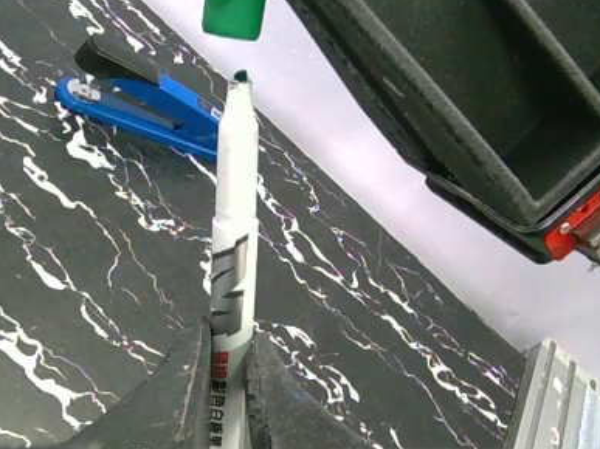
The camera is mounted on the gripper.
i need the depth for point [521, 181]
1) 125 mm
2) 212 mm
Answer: 1) 125 mm
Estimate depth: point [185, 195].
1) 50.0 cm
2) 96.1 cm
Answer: 1) 50.0 cm
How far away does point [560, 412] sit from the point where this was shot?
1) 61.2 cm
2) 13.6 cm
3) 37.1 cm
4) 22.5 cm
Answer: 1) 61.2 cm
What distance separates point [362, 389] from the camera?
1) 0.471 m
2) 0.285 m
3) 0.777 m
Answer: 1) 0.471 m
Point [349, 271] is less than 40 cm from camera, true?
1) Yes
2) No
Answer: 2) No
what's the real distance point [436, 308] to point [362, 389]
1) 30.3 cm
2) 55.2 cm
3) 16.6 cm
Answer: 3) 16.6 cm
